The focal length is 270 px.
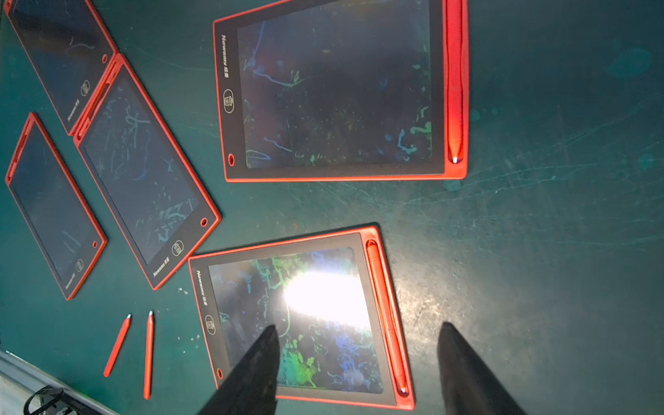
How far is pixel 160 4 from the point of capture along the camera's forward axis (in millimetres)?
289

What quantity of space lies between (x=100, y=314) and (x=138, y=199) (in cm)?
18.8

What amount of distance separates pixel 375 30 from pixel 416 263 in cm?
17.0

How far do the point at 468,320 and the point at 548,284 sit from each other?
0.192 feet

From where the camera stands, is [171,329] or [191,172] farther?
[171,329]

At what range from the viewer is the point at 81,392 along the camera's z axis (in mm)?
462

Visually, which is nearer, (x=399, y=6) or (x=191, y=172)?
(x=399, y=6)

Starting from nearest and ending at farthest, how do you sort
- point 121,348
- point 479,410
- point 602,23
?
point 479,410, point 602,23, point 121,348

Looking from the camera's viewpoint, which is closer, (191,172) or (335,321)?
(335,321)

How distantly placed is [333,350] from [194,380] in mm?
198

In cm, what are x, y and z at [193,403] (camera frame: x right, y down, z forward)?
(-16.4, 21.7, 35.1)

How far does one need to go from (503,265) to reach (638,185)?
0.088 m

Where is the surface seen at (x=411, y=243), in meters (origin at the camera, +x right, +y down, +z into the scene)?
(0.064, 0.026, 0.211)

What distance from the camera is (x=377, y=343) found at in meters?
0.235

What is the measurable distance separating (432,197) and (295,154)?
123mm

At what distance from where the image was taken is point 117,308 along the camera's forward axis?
0.394 meters

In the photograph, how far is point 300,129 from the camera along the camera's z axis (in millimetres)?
239

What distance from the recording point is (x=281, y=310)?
275 mm

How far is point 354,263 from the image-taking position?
234mm

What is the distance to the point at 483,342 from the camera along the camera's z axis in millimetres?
199

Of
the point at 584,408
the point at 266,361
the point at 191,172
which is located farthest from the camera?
the point at 191,172

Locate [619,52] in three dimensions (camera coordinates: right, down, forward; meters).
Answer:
(0.170, -0.085, 0.143)

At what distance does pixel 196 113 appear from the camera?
0.944ft
